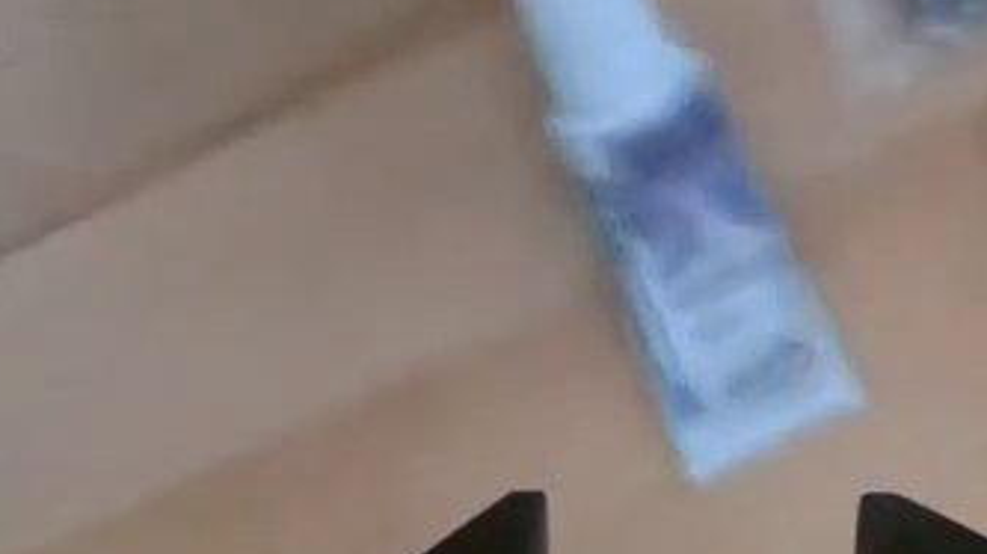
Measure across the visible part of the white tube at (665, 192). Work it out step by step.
Physical size ≈ 2.6 cm
Endpoints: (596, 226), (745, 154)
Size in pixels = √((745 - 596)² + (226 - 154)²) = 165 px
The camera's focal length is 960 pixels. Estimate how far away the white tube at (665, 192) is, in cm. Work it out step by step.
Depth = focal length × physical size / size in pixels = 960 × 2.6 / 165 = 15.1 cm
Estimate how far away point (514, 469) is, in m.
0.183
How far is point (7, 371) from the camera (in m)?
0.152
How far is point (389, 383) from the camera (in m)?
0.168
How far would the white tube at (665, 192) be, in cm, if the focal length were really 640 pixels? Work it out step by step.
Depth = focal length × physical size / size in pixels = 640 × 2.6 / 165 = 10.1 cm
